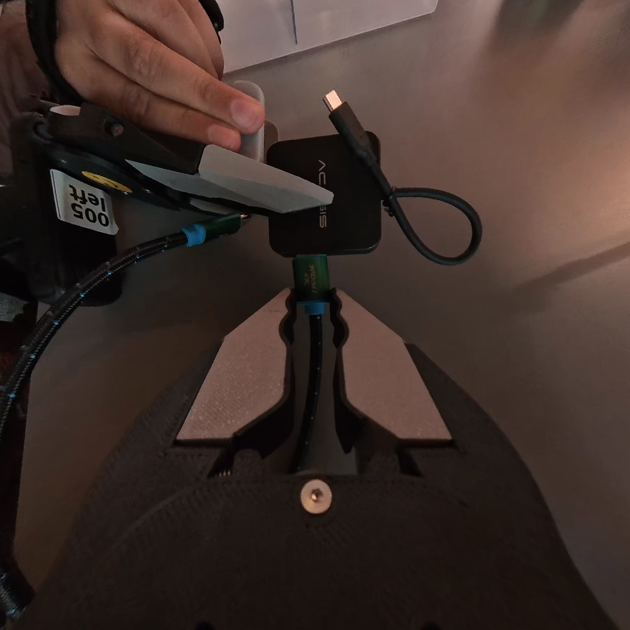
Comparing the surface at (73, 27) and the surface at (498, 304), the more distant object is the surface at (498, 304).
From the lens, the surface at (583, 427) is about 5.8 inches away.
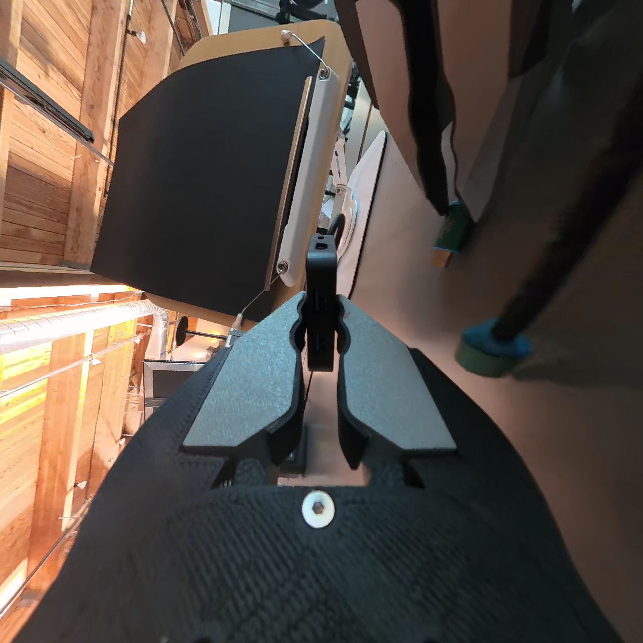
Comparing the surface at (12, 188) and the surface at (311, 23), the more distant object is the surface at (12, 188).
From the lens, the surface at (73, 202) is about 133.4 inches away.
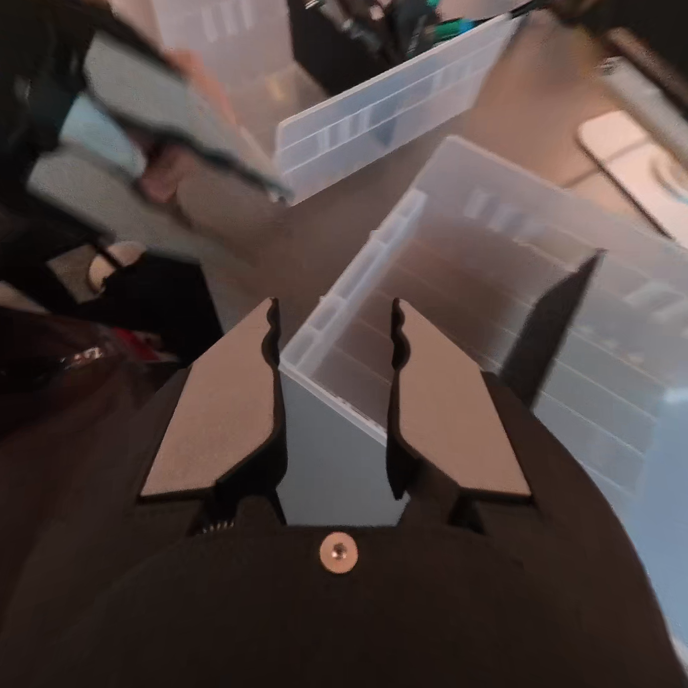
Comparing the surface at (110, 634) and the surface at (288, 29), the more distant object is the surface at (288, 29).
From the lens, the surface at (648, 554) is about 9.7 inches away.
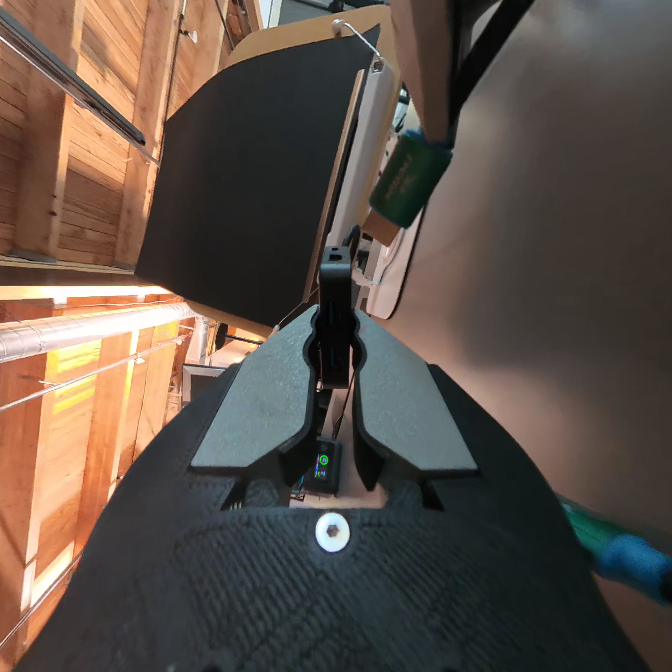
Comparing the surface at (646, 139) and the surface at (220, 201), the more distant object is the surface at (220, 201).
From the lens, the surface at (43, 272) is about 82.8 inches away.
